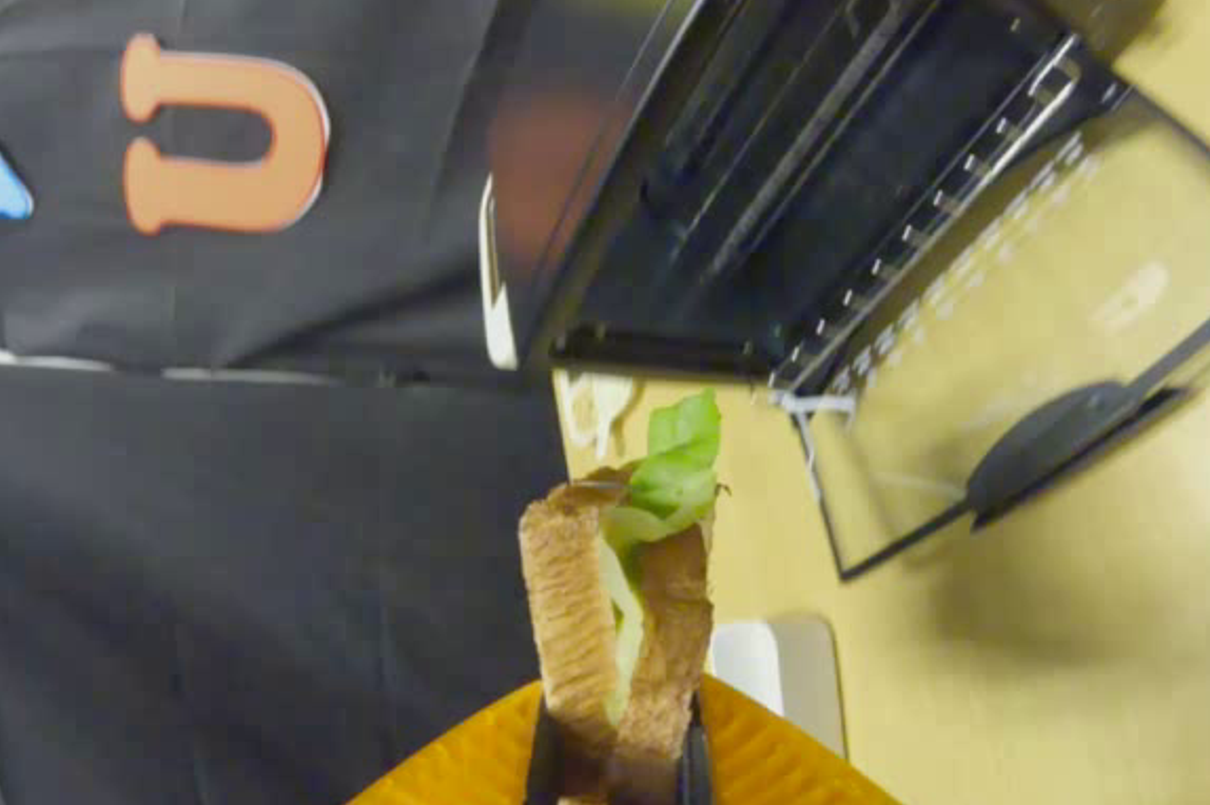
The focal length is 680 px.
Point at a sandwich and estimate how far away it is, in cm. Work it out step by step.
Pixel: (650, 633)
Edges: (534, 633), (709, 639)
Size in pixels = sqrt((709 - 534)^2 + (639 - 633)^2) = 175 px
Actual size: about 3.4 cm
Depth = focal length * actual size / size in pixels = 680 * 3.4 / 175 = 13.2 cm
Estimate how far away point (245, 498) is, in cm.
84.2
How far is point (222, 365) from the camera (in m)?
0.860
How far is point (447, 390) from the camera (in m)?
0.980
